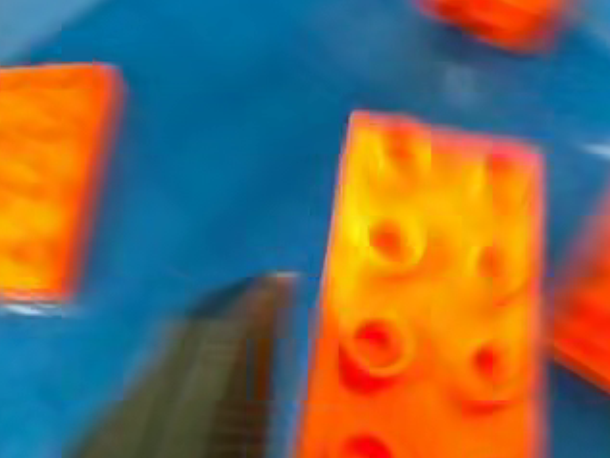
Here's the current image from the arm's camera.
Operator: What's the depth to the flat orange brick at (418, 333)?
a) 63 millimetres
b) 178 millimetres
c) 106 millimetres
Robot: c
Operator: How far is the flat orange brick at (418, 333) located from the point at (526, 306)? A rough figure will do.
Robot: 16 millimetres
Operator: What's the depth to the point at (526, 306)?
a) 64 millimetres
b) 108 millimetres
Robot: b
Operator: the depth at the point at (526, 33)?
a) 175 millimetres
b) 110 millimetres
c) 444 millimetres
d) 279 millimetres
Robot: a
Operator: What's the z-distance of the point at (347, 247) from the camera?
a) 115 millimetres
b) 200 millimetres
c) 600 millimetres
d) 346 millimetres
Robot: a
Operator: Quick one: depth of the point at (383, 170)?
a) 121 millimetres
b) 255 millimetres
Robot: a
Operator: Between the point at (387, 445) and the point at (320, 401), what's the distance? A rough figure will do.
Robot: 11 millimetres
